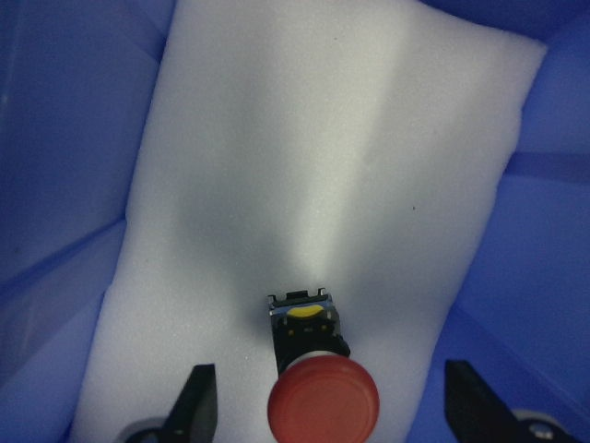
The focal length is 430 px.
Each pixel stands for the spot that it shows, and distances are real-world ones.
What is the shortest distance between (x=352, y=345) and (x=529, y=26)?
0.177 meters

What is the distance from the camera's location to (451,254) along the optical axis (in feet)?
0.713

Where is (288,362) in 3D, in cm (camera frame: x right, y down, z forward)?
(-0.5, 5.4, 16.1)

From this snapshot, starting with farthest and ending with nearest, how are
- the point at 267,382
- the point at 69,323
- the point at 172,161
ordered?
the point at 267,382, the point at 172,161, the point at 69,323

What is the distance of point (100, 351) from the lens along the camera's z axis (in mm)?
207

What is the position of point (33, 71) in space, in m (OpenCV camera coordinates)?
(-0.060, -0.033, 0.095)

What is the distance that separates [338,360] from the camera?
0.142 meters

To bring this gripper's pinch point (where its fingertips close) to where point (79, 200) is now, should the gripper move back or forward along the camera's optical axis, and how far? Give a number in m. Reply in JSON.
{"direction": "back", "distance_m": 0.019}

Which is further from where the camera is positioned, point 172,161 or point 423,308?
point 423,308

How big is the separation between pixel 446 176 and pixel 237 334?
0.427ft

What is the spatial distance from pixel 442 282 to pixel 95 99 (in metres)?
0.177

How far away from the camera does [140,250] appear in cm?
20.0

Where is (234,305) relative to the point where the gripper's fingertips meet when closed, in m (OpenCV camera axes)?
(-0.043, -0.017, 0.051)

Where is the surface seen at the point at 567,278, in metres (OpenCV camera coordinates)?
(0.103, 0.023, 0.163)

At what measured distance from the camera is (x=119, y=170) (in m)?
0.172

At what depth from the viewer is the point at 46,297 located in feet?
0.441

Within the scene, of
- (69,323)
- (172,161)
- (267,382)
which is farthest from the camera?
(267,382)

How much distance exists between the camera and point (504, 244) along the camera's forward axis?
0.657 feet

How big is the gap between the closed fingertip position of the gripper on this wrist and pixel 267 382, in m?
0.070

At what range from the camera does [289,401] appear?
0.455 ft

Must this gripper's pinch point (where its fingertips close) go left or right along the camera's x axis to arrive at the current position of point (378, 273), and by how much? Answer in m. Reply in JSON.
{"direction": "right", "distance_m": 0.029}

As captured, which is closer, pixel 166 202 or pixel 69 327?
pixel 69 327

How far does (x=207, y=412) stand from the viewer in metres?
0.136

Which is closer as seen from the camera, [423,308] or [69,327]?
[69,327]

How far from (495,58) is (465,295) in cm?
11.7

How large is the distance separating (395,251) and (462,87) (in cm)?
8.5

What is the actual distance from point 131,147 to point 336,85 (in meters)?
0.096
